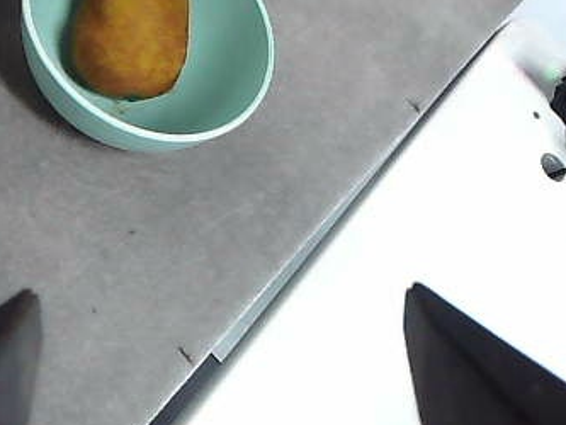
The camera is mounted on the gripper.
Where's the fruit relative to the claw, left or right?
left
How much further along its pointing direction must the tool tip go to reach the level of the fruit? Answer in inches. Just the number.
9.5
